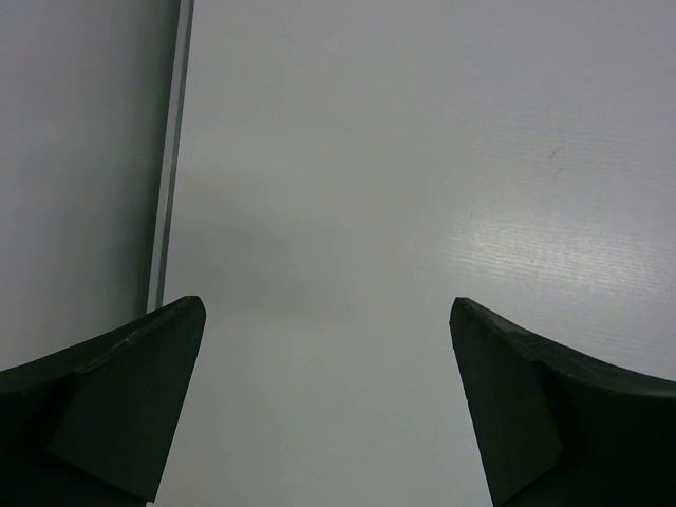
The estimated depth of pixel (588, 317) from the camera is 37 centimeters.
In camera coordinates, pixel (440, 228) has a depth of 38 centimeters.
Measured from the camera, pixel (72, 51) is 37 centimeters away.
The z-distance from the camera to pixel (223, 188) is 40 centimeters.
